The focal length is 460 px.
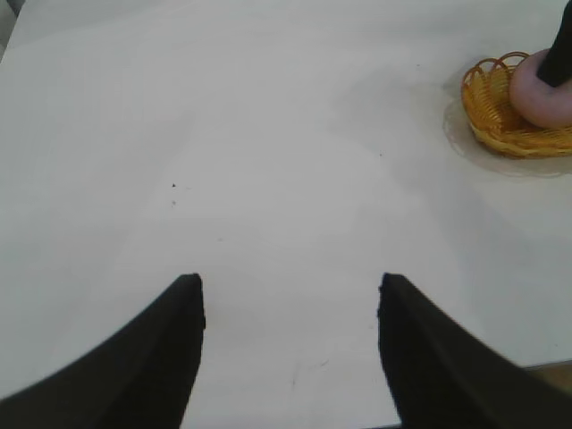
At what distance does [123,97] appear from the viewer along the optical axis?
51.0 centimetres

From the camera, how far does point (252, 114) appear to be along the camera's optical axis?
492 millimetres

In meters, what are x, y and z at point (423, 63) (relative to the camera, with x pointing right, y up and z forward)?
(0.151, 0.161, 0.534)

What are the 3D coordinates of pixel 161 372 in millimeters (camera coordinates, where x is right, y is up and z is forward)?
(-25, -32, 88)

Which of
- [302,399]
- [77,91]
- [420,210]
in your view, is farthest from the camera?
[77,91]

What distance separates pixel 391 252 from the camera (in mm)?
397

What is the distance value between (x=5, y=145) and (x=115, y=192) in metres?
0.138

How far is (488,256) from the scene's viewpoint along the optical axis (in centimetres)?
39.3

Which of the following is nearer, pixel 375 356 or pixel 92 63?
pixel 375 356

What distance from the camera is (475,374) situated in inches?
3.01

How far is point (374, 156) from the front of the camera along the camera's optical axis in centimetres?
45.7

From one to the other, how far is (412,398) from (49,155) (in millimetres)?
463

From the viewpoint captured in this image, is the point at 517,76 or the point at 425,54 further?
the point at 425,54

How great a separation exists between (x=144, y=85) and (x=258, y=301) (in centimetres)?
29.2

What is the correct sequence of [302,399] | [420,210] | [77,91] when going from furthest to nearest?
[77,91], [420,210], [302,399]

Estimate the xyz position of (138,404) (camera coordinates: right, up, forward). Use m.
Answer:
(-0.025, -0.033, 0.075)

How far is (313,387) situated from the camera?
1.106 feet

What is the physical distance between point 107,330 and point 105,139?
20.4 centimetres

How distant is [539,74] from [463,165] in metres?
0.103

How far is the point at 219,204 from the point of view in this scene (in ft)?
1.406

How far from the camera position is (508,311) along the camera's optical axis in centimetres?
36.6

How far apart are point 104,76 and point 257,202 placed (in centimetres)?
25.3
